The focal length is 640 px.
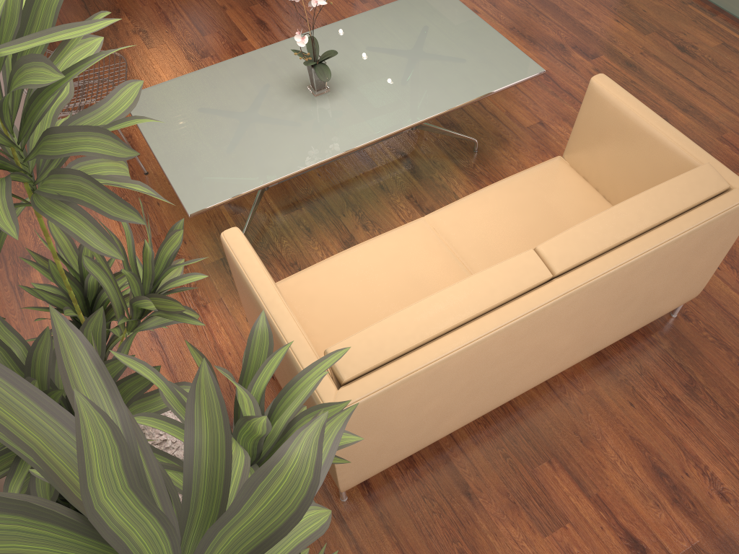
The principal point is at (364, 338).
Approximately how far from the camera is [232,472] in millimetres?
999

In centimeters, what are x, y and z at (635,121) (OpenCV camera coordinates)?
(109, -88, 257)

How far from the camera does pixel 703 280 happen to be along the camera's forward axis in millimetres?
2682

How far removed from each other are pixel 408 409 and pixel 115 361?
103cm

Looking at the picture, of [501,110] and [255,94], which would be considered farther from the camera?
[501,110]

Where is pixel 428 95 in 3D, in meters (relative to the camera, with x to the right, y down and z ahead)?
(0.30, -1.16, 3.04)

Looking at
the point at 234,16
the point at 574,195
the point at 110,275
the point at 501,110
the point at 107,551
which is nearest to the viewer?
the point at 107,551

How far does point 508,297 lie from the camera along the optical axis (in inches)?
81.1

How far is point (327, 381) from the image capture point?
1.93m

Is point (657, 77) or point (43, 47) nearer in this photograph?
point (43, 47)

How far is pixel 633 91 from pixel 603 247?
2.26 meters

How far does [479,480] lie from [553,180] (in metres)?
1.39

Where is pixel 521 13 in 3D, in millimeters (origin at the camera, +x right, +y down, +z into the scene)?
(1080, -2244, 4390)

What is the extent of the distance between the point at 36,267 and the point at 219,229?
66.2 inches

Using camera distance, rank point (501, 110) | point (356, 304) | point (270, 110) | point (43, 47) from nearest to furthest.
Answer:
point (43, 47), point (356, 304), point (270, 110), point (501, 110)

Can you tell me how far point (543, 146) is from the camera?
3.64m

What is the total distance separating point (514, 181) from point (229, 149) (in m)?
1.30

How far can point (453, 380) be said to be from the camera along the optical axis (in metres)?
2.12

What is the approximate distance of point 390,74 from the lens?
3.15m

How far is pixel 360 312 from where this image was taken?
2.53 metres

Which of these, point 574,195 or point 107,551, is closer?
point 107,551

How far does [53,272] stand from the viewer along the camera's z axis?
1.75 meters

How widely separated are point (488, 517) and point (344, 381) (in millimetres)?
968
